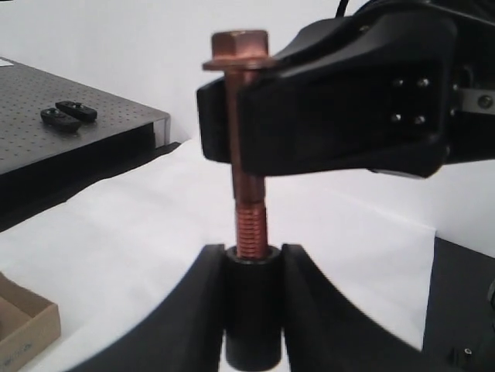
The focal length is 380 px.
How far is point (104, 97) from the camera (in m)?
0.976
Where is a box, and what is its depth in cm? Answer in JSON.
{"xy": [21, 333], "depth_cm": 37.6}
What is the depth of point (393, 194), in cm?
74.4
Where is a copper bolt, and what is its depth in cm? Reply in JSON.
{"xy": [240, 50], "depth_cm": 9.8}
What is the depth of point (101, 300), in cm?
48.5
